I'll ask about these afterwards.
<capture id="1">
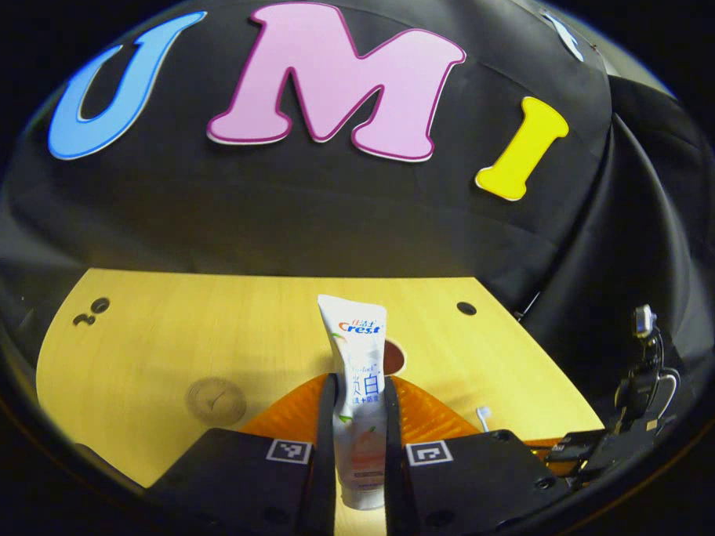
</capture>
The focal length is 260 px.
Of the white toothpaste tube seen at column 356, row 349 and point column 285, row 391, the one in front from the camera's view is the white toothpaste tube seen at column 356, row 349.
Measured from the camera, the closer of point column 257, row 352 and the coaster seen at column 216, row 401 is the coaster seen at column 216, row 401.
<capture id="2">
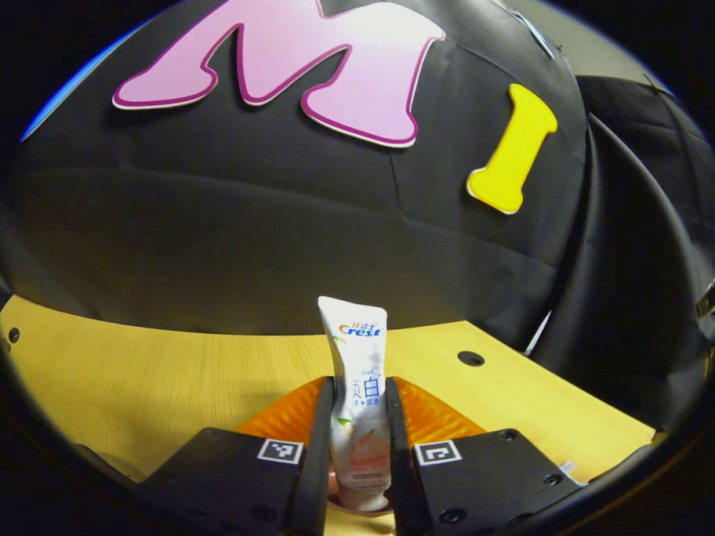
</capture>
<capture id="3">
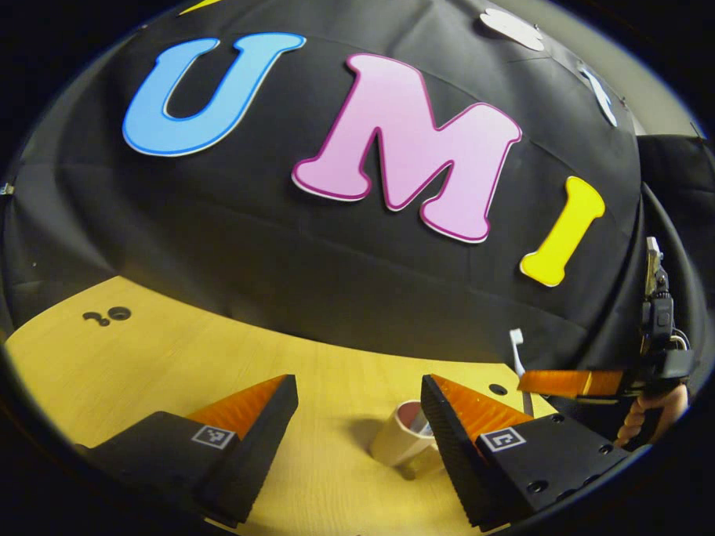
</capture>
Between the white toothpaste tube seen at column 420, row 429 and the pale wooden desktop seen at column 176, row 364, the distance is 35.9 cm.
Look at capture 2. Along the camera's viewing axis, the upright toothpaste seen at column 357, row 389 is 11.5 cm out.
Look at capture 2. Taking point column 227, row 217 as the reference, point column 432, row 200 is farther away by 9.3 cm.
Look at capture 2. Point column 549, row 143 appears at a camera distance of 37.6 cm.
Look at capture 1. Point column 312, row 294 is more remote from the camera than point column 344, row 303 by 36.4 cm.
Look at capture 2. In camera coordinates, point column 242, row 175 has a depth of 22.4 cm.
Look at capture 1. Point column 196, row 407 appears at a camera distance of 24.0 cm.
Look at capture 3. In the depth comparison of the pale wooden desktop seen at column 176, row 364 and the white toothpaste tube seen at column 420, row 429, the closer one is the white toothpaste tube.
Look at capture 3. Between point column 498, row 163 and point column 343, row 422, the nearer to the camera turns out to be point column 343, row 422.
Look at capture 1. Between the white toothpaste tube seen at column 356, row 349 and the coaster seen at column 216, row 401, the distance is 28.3 cm.
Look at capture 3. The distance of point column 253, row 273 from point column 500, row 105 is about 61.1 cm.
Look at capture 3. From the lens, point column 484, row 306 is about 49.7 cm away.
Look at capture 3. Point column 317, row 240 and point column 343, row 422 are 32.9 cm apart.
